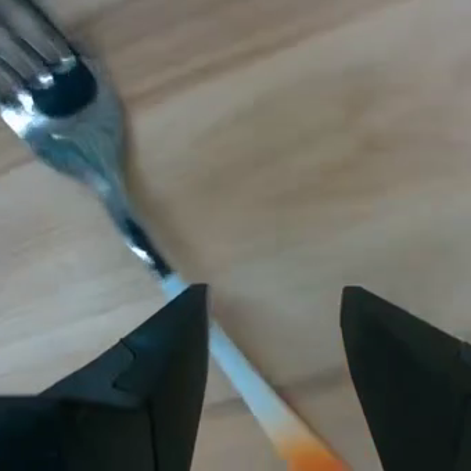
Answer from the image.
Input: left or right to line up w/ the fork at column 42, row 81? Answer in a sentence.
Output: The side of the gripper that the fork at column 42, row 81 is on is the left.
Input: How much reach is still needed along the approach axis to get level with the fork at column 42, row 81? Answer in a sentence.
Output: The approach depth from the fingertips to the fork at column 42, row 81 is about 11 mm.
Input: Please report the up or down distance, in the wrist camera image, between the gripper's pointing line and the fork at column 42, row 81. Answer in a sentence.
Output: In the tool frame, the up-or-down offset from the tool line to the fork at column 42, row 81 is 52 mm up.
